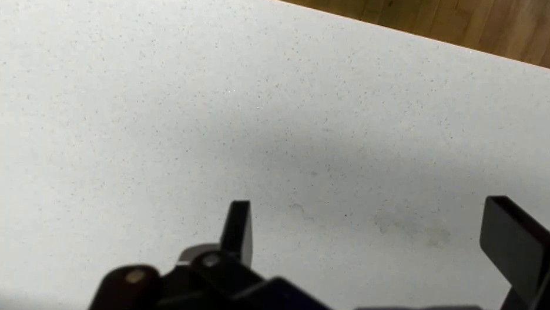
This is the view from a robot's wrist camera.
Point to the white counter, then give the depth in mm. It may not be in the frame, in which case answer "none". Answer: (141, 106), 628 mm
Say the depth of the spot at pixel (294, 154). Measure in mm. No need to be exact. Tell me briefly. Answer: About 653 mm.
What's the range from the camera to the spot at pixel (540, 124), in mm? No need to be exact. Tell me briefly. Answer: Close to 641 mm.
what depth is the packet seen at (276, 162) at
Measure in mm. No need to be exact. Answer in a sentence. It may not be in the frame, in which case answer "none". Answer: none
